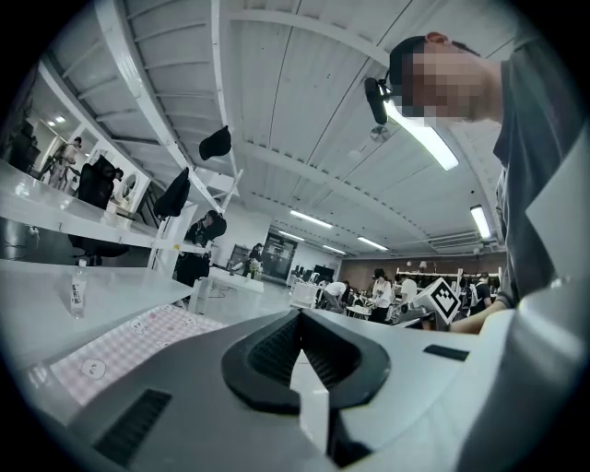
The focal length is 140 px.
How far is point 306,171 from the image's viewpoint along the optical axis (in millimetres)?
2287

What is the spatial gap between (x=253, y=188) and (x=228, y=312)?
3085 mm

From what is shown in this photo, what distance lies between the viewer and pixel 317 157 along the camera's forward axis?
2059 millimetres

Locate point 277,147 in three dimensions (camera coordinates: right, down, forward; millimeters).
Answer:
(-325, -1508, 2098)

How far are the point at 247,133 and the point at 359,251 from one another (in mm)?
4688

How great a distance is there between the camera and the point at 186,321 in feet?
1.845

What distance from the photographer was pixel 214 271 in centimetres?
163.2

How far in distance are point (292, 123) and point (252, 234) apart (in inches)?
133.68

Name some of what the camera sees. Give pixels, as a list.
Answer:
- tablecloth (120, 346)

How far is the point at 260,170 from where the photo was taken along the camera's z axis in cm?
280.9

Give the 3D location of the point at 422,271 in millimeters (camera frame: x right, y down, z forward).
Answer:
(3532, 956, 3058)

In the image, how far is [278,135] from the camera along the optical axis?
1.842 metres

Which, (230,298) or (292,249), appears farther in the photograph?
(292,249)

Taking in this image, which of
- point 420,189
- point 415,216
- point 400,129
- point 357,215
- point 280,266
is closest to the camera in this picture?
point 400,129

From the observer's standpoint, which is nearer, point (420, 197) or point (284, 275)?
point (420, 197)

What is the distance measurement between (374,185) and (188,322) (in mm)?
2918

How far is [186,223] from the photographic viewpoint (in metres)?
1.380

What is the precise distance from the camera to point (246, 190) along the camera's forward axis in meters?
3.742
